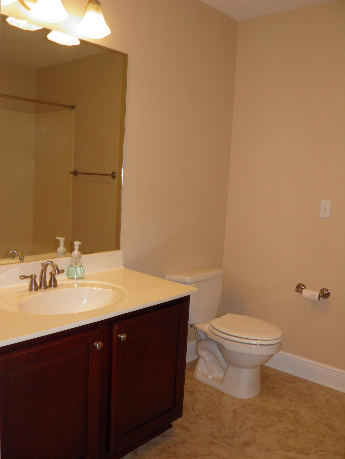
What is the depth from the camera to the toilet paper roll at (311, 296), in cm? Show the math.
Opposite edges: (301, 294), (319, 298)
Physical span across the line of sight: about 12.5 cm
Span in the image = sqrt((319 - 301)^2 + (298 - 294)^2) = 18 px
Focal length: about 400 px
Depth = focal length * physical span / span in the image = 400 * 12.5 / 18 = 277.8 cm
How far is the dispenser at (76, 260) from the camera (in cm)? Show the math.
Opposite edges: (75, 241), (75, 279)
Physical span across the line of sight: about 20.4 cm
Span in the image = 279 - 241 = 38 px
Depth = focal length * physical span / span in the image = 400 * 20.4 / 38 = 214.7 cm
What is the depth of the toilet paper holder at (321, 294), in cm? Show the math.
Opposite edges: (295, 288), (329, 296)
Physical span across the line of sight: about 23.6 cm
Span in the image = sqrt((329 - 295)^2 + (296 - 288)^2) = 35 px
Depth = focal length * physical span / span in the image = 400 * 23.6 / 35 = 269.7 cm
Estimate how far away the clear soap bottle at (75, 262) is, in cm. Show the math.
Opposite edges: (76, 240), (76, 279)
Physical span across the line of sight: about 20.4 cm
Span in the image = 279 - 240 = 39 px
Depth = focal length * physical span / span in the image = 400 * 20.4 / 39 = 209.2 cm
